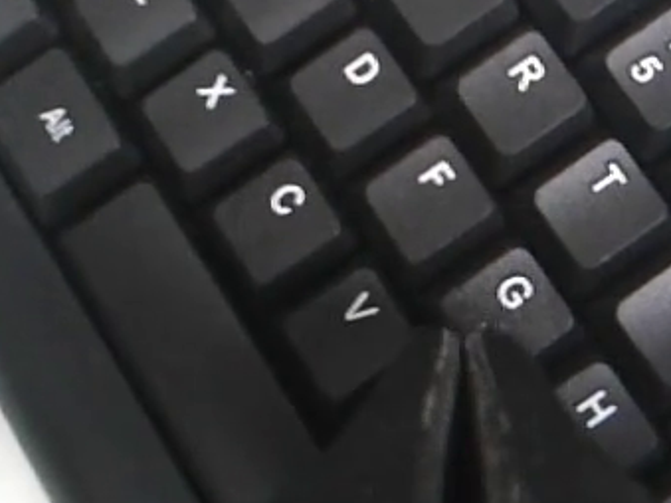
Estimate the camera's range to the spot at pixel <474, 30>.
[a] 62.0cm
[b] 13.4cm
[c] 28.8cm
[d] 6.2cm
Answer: b
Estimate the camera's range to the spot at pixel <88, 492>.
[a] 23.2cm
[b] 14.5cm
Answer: b
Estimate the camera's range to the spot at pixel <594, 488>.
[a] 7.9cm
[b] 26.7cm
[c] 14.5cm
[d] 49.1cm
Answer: a
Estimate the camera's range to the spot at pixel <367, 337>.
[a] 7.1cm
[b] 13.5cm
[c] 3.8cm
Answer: b
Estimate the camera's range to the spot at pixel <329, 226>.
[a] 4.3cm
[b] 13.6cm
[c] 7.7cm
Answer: b
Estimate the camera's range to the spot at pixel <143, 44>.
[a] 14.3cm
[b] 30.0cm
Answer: a
